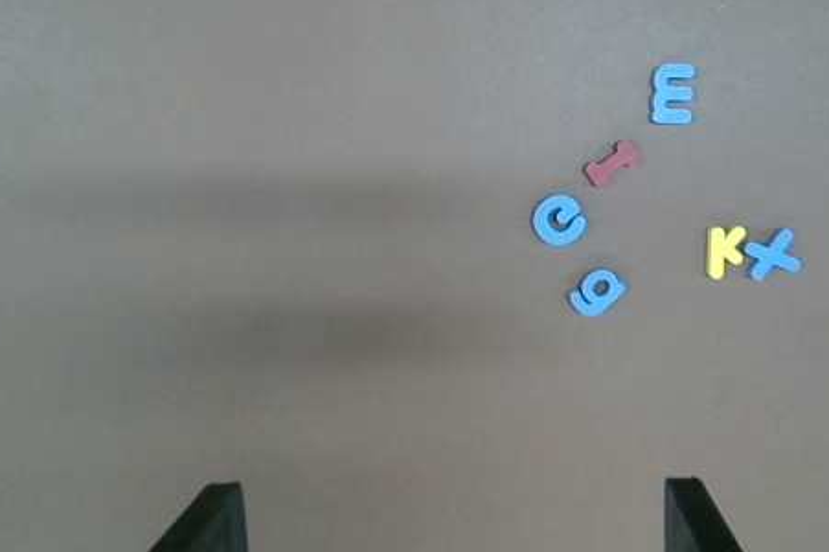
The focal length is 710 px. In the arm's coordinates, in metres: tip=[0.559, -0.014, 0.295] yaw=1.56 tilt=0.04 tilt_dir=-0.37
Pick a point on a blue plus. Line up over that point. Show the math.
Blue plus: at (771, 254)
Where the gripper would land: (488, 254)
Gap right in the image ~ 0.181 m
Gap up in the image ~ -0.002 m
Image right, in the arm's axes = (cos(yaw), sin(yaw)) = (cos(1.56), sin(1.56)) = (0.011, 1.000)
Image up, in the arm's axes = (-sin(yaw), cos(yaw)) = (-1.000, 0.011)
Move = gap right * image right + gap up * image up = 0.181 * (0.011, 1.000) + (-0.002) * (-1.000, 0.011) = (0.004, 0.181) m
New position = tip + move = (0.559, -0.014) + (0.004, 0.181) = (0.563, 0.167) m
Distance to move = sqrt(0.004**2 + 0.181**2) = 0.181 m
Already lined up (within 0.02 m)? 0.181 >= 0.02, so no
